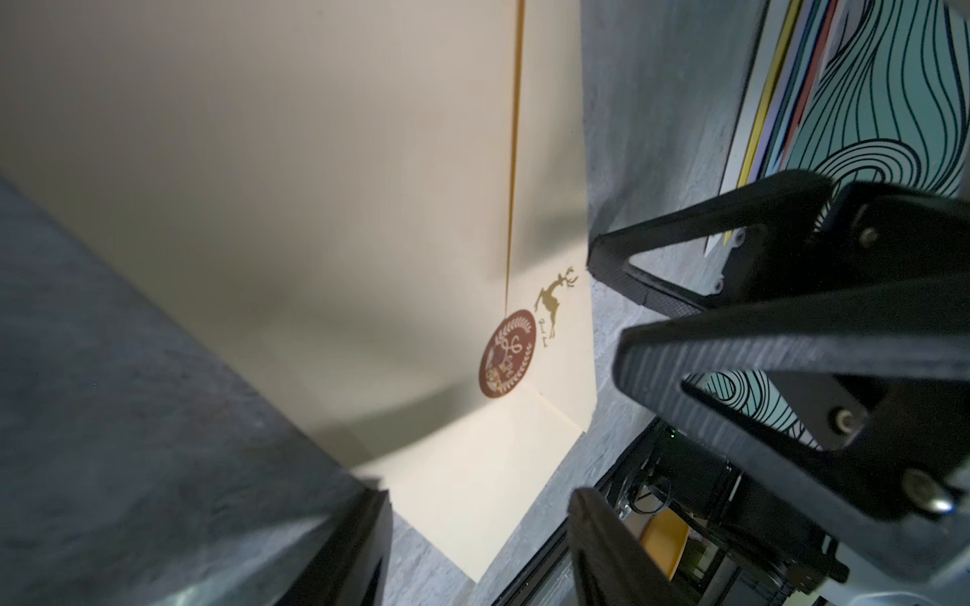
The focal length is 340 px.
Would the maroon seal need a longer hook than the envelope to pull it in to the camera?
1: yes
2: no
1

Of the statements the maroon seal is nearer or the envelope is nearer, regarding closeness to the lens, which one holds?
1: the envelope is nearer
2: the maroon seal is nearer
1

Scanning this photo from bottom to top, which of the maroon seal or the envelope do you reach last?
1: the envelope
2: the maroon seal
1

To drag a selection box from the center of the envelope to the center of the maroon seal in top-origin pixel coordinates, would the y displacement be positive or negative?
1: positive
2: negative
1

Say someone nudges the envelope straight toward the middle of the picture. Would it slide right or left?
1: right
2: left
1

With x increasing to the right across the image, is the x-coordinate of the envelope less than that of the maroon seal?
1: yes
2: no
1

